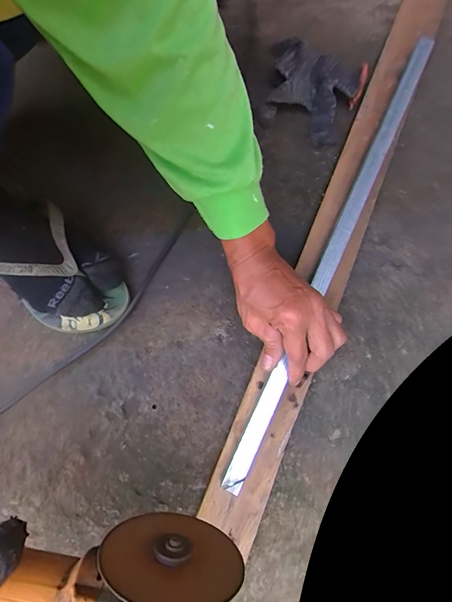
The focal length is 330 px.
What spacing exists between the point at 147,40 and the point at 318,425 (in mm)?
380

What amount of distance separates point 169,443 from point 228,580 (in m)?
0.161

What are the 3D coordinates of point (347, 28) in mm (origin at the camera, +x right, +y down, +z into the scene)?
(185, -417, 505)

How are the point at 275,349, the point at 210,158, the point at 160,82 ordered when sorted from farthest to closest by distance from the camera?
the point at 275,349 > the point at 210,158 > the point at 160,82

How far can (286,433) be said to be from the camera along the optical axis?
1.160ft

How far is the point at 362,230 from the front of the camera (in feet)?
1.316

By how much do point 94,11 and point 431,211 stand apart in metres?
0.412

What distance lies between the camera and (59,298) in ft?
1.230

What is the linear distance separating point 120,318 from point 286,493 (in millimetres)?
271

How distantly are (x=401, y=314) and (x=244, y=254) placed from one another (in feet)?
0.701

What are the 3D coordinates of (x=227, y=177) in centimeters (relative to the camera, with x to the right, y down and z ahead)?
(0.1, -10.0, 26.8)

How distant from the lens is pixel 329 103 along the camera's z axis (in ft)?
1.420

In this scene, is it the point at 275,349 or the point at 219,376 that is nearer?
the point at 275,349

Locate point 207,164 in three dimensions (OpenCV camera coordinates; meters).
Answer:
(-0.015, -0.111, 0.271)

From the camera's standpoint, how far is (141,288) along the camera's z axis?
0.413 m

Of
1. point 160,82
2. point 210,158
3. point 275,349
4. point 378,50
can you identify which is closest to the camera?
point 160,82

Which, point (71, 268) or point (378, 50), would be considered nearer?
point (71, 268)

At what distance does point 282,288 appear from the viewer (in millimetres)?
308

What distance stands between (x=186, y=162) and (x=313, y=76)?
0.302m

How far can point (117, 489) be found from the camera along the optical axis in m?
0.361

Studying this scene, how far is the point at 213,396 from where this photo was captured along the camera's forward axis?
0.380 meters

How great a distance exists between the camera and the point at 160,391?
382 millimetres

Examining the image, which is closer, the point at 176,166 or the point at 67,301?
the point at 176,166
